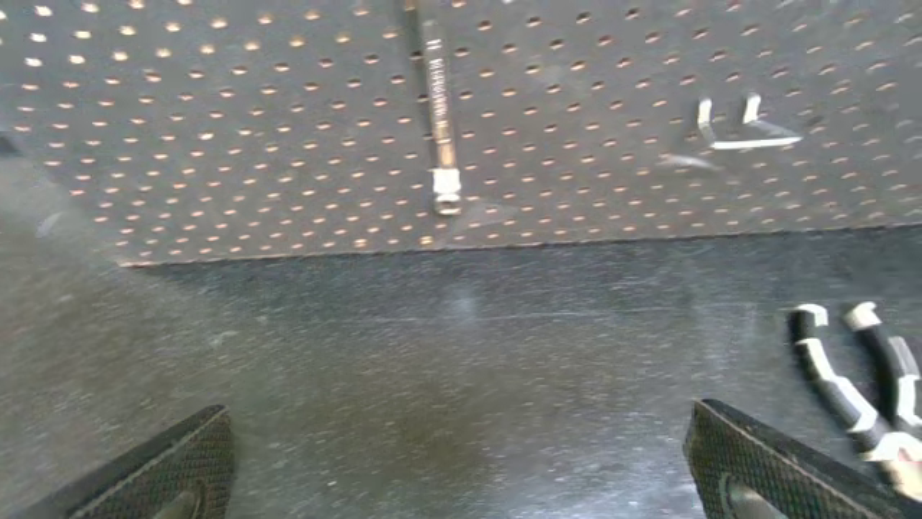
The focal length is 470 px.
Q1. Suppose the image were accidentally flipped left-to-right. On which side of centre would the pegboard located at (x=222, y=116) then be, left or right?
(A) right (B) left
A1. (A)

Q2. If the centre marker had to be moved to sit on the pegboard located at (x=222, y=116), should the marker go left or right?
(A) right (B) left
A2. (B)

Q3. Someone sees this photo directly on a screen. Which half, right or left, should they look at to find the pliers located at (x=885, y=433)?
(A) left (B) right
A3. (B)

